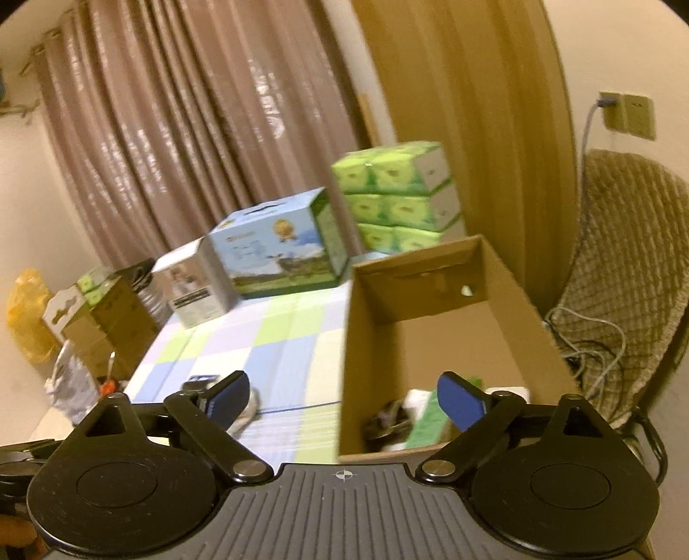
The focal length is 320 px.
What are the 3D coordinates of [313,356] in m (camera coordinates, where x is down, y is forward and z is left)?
(0.102, 0.560, 0.051)

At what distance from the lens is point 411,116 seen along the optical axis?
629 mm

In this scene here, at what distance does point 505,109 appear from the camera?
0.61 m

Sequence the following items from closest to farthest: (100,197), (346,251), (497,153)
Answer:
(497,153), (346,251), (100,197)

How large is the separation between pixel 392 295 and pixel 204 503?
19.51 inches

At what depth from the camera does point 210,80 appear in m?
1.19

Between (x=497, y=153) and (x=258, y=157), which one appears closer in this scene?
(x=497, y=153)

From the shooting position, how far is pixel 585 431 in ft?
0.21

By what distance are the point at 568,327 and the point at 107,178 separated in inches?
88.34

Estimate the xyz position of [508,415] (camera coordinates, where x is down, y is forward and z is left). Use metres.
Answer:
(0.032, 0.076, -0.045)

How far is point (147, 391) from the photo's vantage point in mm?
610

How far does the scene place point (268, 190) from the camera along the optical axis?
1.51 m

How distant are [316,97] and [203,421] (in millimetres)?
1554

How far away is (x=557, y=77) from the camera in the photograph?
0.54m

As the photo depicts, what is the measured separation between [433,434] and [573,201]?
0.81 metres

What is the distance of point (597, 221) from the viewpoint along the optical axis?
0.57m

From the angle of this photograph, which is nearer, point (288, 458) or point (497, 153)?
point (288, 458)

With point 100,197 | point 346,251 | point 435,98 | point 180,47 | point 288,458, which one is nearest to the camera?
point 288,458

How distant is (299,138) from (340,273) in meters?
0.95

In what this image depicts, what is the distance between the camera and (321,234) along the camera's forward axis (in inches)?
25.89

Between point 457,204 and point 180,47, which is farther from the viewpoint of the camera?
point 180,47

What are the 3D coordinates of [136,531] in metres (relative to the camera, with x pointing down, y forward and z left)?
(0.037, 0.033, 0.033)

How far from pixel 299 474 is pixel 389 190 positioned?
2.083ft
